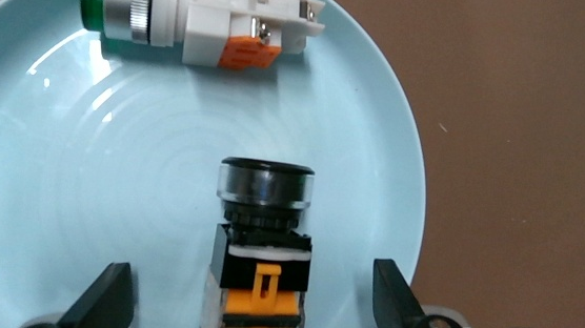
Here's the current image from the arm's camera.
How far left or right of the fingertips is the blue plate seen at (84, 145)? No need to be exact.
left by 6 centimeters
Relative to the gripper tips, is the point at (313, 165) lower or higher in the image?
higher
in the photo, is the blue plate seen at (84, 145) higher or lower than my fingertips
higher
